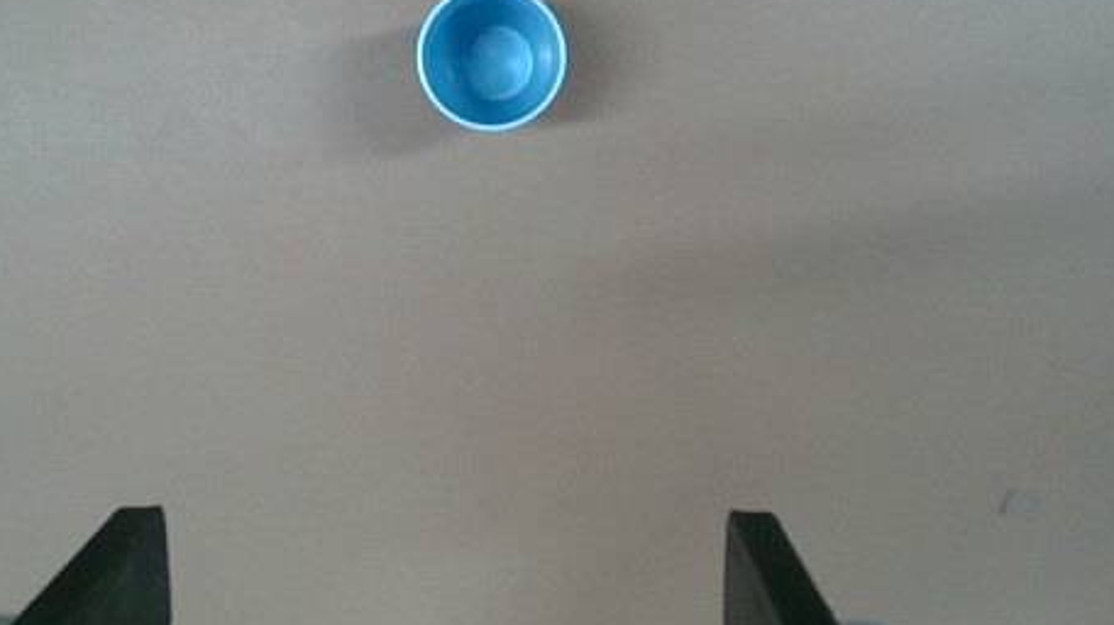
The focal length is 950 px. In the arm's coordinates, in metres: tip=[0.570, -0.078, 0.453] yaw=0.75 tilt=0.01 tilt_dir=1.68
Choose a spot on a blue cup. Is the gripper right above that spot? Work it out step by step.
Blue cup: at (489, 42)
Spot straight below the gripper: (487, 251)
Offset right in the image ≈ 0.004 m
Offset up in the image ≈ 0.132 m
Image right, in the arm's axes = (cos(yaw), sin(yaw)) = (cos(0.75), sin(0.75)) = (0.732, 0.682)
Image up, in the arm's axes = (-sin(yaw), cos(yaw)) = (-0.682, 0.732)
Move = offset right × image right + offset up × image up = 0.004 × (0.732, 0.682) + 0.132 × (-0.682, 0.732) = (-0.087, 0.099) m
New position = tip + move = (0.570, -0.078) + (-0.087, 0.099) = (0.483, 0.021) m
Distance to move = √((-0.087)² + 0.099²) = 0.132 m
Lined up (within 0.02 m)? 0.132 ≥ 0.02, so no
